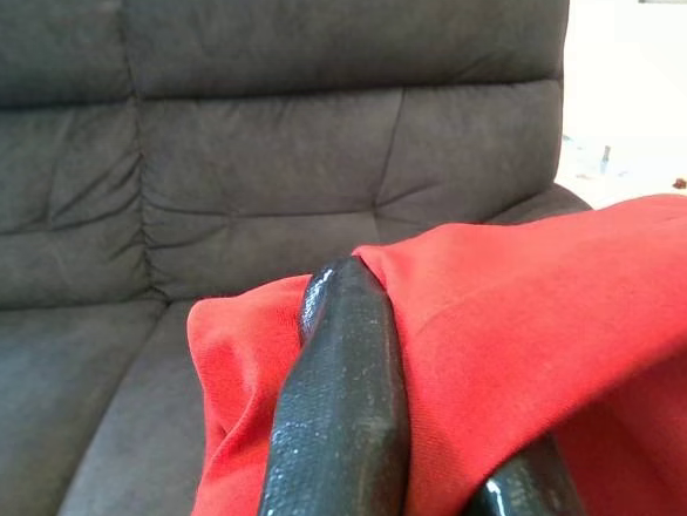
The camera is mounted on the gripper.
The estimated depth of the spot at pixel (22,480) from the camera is 48.6 centimeters.
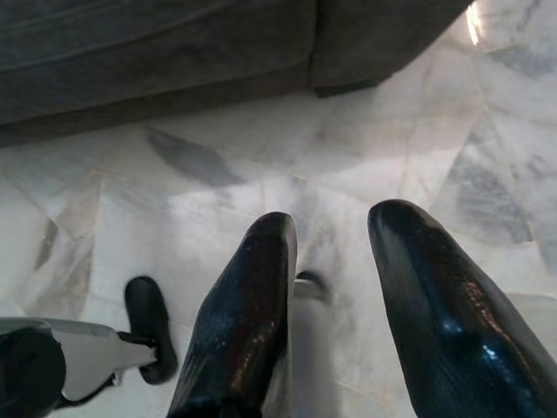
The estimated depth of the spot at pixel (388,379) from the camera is 59.4 centimeters.
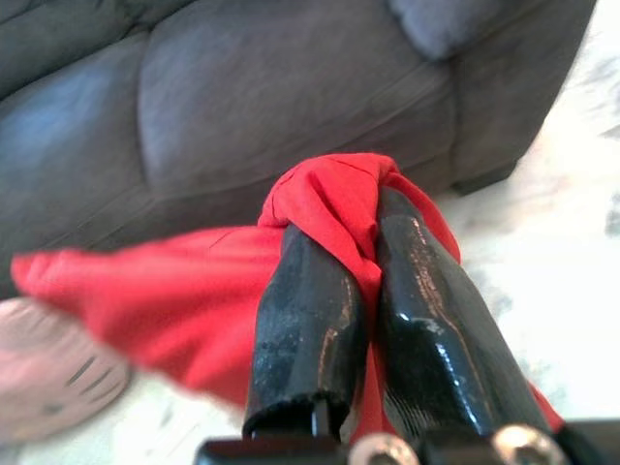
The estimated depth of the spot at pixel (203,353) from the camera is 10.1 centimeters.
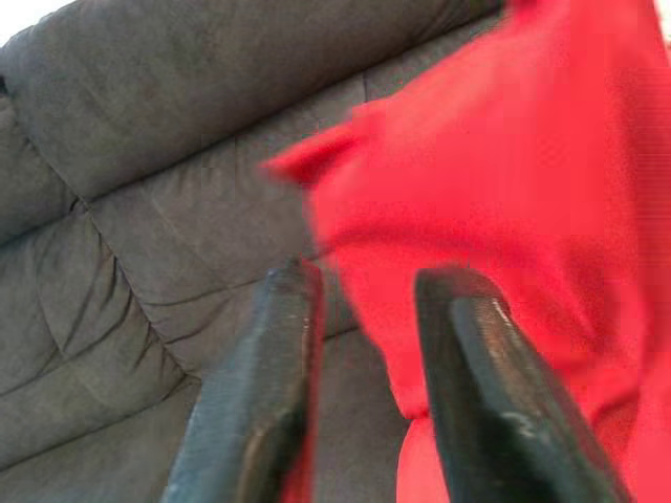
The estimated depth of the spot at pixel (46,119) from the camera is 51.3 centimeters.
